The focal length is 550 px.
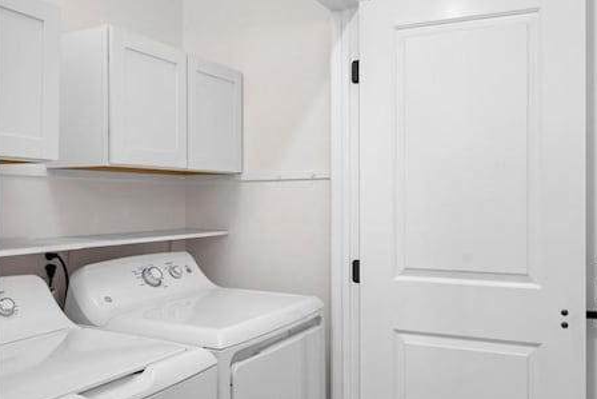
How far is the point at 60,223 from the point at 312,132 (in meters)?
1.08

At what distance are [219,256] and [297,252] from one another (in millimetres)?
426

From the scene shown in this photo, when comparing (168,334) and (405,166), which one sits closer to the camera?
(168,334)

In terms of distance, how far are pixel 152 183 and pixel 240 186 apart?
41cm

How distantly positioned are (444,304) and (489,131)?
635 millimetres

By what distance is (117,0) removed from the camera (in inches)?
92.4

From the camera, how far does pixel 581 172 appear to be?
5.82 feet

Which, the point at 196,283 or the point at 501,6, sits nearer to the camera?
the point at 501,6

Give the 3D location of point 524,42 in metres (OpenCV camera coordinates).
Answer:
(0.77, -0.53, 1.85)

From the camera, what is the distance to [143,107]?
1.99 m

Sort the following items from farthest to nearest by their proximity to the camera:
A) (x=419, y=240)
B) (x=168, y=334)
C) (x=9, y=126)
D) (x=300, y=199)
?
(x=300, y=199)
(x=419, y=240)
(x=168, y=334)
(x=9, y=126)

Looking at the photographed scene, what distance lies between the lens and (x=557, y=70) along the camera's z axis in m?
1.80

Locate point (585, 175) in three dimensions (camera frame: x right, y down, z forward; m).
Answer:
(0.94, -0.08, 1.79)

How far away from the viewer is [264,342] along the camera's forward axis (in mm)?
1802

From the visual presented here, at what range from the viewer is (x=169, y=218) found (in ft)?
8.63

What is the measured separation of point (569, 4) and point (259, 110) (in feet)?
4.31

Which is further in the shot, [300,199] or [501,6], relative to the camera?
[300,199]

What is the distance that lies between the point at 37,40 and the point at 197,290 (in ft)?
3.92

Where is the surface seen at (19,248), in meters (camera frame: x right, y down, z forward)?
(-0.85, 0.15, 1.66)

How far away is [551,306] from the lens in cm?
182

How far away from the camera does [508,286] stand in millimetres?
1883

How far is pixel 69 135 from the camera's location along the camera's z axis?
1921 mm

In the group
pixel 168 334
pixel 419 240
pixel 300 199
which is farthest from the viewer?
pixel 300 199
